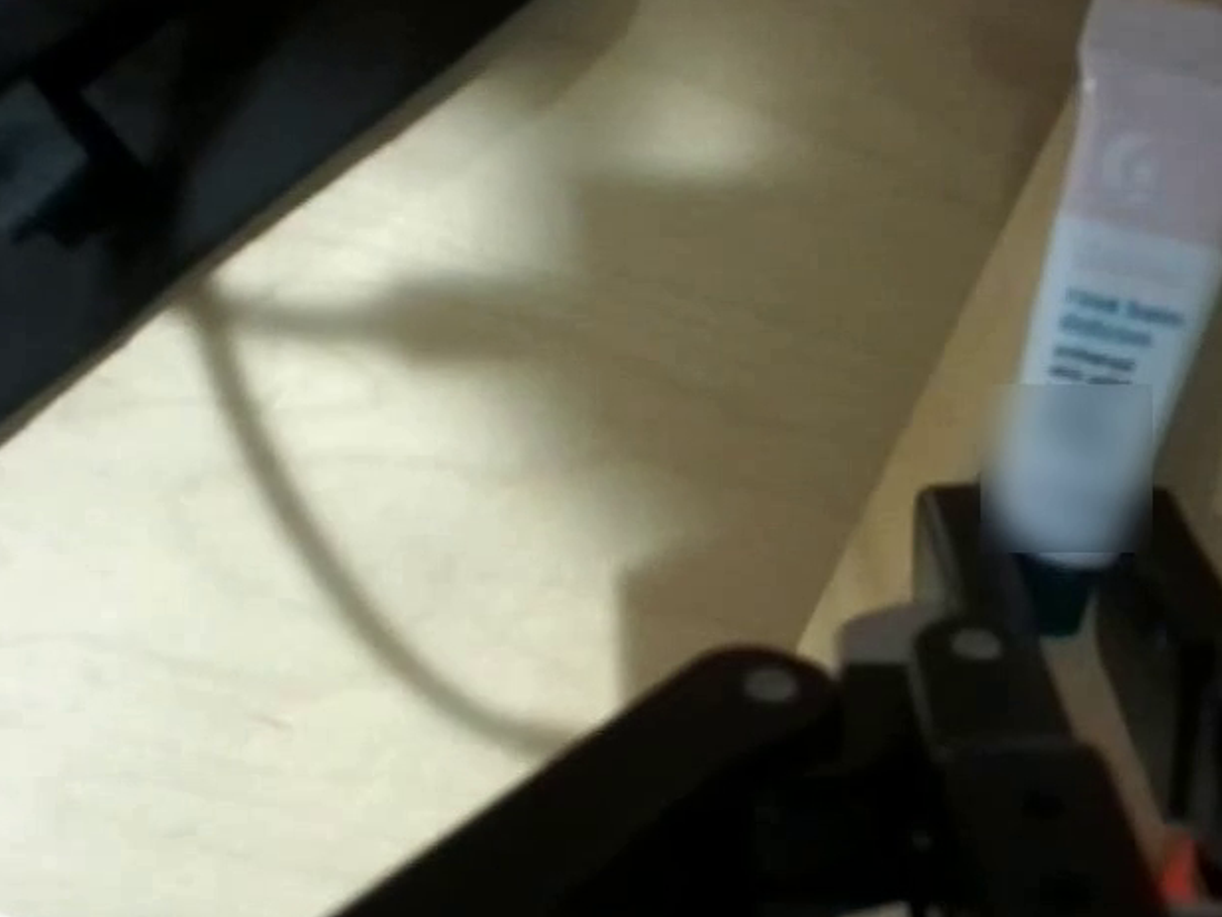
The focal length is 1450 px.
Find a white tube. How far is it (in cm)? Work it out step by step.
Pixel: (1155, 187)
Opposite edges: (1044, 560), (1211, 6)
Size in pixels = sqrt((1211 - 1044)^2 + (560 - 6)^2) = 579 px
True size ≈ 5.8 cm
Distance from the camera = focal length * true size / size in pixels = 1450 * 5.8 / 579 = 14.5 cm
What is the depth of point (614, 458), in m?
0.240
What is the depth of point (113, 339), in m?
0.218
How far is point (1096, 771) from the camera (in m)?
0.101
